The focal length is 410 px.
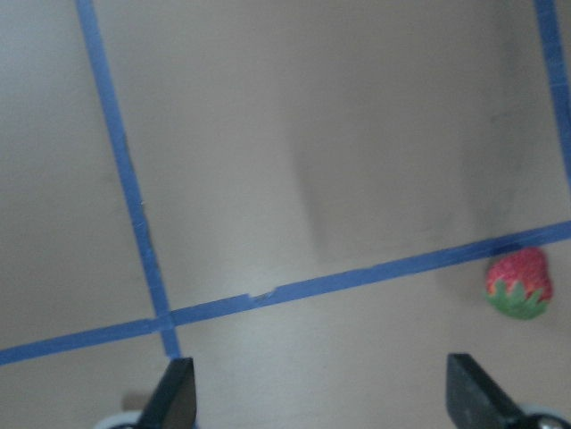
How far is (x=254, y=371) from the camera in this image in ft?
0.819

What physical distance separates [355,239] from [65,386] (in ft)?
0.671

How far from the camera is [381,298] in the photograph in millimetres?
238

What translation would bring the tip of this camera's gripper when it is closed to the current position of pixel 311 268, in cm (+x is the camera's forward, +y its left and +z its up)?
(7.9, -0.2, 2.8)

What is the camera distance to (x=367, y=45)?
223 millimetres

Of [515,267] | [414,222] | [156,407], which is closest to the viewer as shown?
[156,407]

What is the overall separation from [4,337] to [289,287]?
18.5cm

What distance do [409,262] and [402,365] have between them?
0.062m

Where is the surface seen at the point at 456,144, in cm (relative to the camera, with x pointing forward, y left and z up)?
(22.5, -9.2, 3.9)

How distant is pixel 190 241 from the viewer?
9.62 inches

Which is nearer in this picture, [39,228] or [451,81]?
[451,81]

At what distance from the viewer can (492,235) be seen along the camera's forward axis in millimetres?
229

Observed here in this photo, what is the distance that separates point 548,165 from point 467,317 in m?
0.094

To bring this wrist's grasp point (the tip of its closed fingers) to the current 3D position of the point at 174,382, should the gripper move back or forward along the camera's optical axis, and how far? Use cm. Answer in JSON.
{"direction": "back", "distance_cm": 3.4}

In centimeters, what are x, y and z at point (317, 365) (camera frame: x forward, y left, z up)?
(24.6, -1.8, -8.9)

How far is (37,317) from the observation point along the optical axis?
258 millimetres

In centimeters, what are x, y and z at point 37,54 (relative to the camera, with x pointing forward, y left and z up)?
(24.0, 14.6, 9.4)

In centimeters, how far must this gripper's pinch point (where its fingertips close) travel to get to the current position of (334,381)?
9.6

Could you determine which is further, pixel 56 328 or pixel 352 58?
pixel 56 328

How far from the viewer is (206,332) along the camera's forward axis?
250 mm

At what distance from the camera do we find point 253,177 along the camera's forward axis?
237mm

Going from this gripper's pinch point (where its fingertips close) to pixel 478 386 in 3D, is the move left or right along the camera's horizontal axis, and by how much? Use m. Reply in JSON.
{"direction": "right", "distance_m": 0.044}

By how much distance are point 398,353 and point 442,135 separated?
126 millimetres

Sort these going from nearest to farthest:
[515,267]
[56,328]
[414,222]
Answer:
[515,267] → [414,222] → [56,328]

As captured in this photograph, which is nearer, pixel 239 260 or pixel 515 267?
pixel 515 267

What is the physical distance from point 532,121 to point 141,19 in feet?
0.726

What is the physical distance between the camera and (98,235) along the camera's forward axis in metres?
0.249
